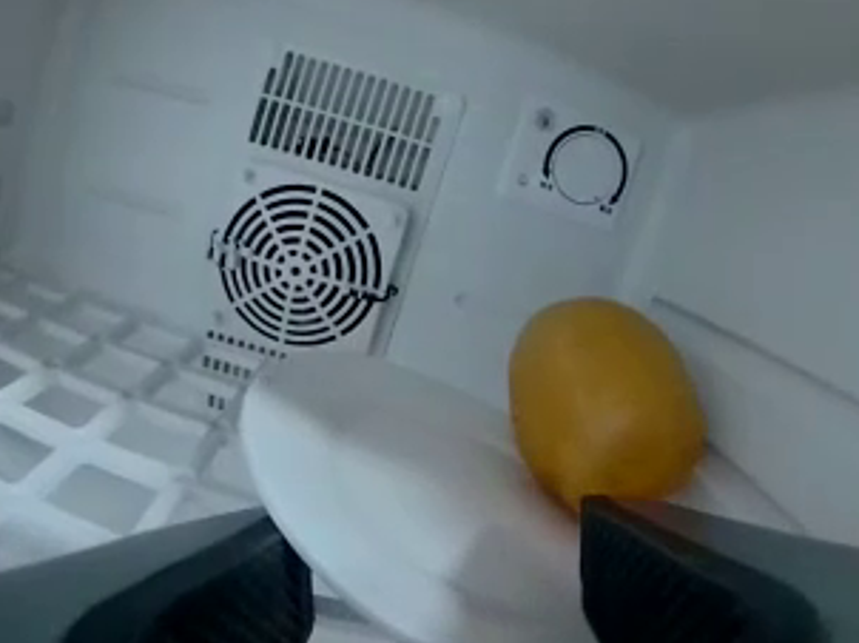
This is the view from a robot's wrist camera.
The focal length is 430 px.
**Question:** how wide the fan grille at [300, 251] is? Roughly is fine.
**Answer:** 8 centimeters.

